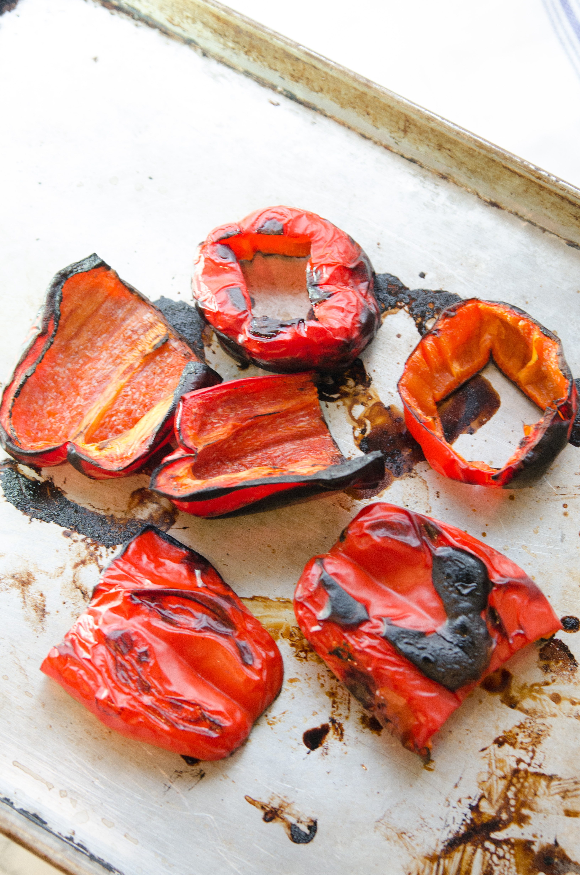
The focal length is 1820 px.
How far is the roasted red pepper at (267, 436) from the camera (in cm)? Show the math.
Edges: (169, 499), (380, 452)
Real size ≈ 8.7 cm
Apparent size = √((380 - 169)² + (499 - 452)²) = 216 px
Depth = focal length × real size / apparent size = 1820 × 8.7 / 216 = 73.3 cm
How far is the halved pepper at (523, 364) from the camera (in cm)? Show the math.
Edges: (487, 301), (487, 485)
Real size ≈ 7.5 cm
Apparent size = 485 - 301 = 184 px
Depth = focal length × real size / apparent size = 1820 × 7.5 / 184 = 74.2 cm
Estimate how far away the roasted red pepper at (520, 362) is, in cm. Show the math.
Edges: (487, 301), (487, 486)
Real size ≈ 7.5 cm
Apparent size = 486 - 301 = 185 px
Depth = focal length × real size / apparent size = 1820 × 7.5 / 185 = 73.8 cm
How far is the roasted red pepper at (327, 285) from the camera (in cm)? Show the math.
Edges: (192, 289), (374, 289)
Real size ≈ 7.6 cm
Apparent size = 374 - 192 = 182 px
Depth = focal length × real size / apparent size = 1820 × 7.6 / 182 = 76.0 cm
